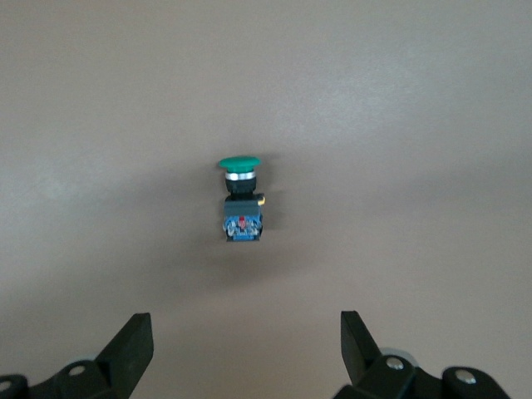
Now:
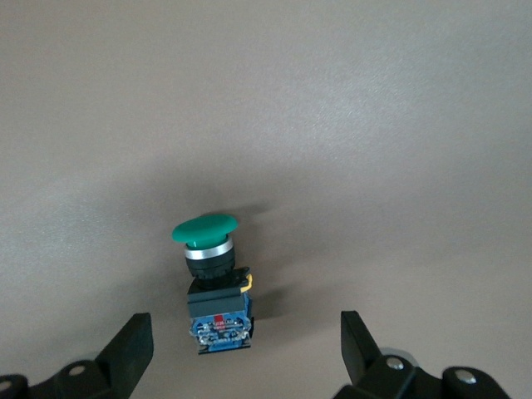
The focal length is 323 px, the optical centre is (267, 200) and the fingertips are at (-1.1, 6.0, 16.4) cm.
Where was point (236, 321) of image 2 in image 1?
[252, 222]
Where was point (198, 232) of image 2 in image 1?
[234, 163]
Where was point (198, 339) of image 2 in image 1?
[227, 232]
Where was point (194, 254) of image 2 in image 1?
[231, 176]
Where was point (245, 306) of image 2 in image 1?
[259, 214]
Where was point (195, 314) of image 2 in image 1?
[227, 214]
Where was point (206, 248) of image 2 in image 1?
[239, 173]
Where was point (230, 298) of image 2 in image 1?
[251, 206]
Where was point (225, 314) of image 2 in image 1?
[246, 216]
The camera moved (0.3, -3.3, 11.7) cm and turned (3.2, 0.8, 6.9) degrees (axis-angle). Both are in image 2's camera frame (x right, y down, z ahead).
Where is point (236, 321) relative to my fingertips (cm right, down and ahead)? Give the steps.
In image 1: (252, 222)
Lens distortion: small
Corrected for the turn = (252, 222) rotated by (-3.2, -0.8, -6.9) degrees = (251, 242)
Disparity in y = 242 - 321 = -79 px
Pixels from centre = 242 - 200 = 42 px
Depth = (focal length * move down - pixels from centre * move ahead) / disparity = (323 * (-3.3) - 42 * 11.7) / (-79) = (-1065.9 - 491.4) / (-79) = -1557.3 / (-79) = 19.7 cm
Right of the camera = (x - centre x) * depth / focal length = (236 - 267) * 19.7 / 323 = -1.9 cm
Down from the camera = (y - centre y) * depth / focal length = (321 - 200) * 19.7 / 323 = 7.4 cm
From the fingertips = (right, down, depth) - fingertips = (-1.9, 7.4, 19.7) - (-1.1, 6.0, 16.4) = (-0.8, 1.4, 3.3) cm
Would closing now pinch that exact spot? no
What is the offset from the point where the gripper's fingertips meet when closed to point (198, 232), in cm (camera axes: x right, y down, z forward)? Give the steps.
In image 1: (234, 163)
Lens distortion: small
Corrected for the turn = (234, 163) rotated by (-3.2, -0.8, -6.9) degrees = (226, 186)
Disparity in y = 186 - 232 = -46 px
Pixels from centre = 186 - 200 = -14 px
Depth = (focal length * move down - pixels from centre * move ahead) / disparity = (323 * (-3.3) - (-14) * 11.7) / (-46) = (-1065.9 - (-163.8)) / (-46) = -902.1 / (-46) = 19.6 cm
Right of the camera = (x - centre x) * depth / focal length = (198 - 267) * 19.6 / 323 = -4.2 cm
Down from the camera = (y - centre y) * depth / focal length = (232 - 200) * 19.6 / 323 = 1.9 cm
From the fingertips = (right, down, depth) - fingertips = (-4.2, 1.9, 19.6) - (-1.1, 6.0, 16.4) = (-3.1, -4.1, 3.2) cm
Would closing now pinch that exact spot? no
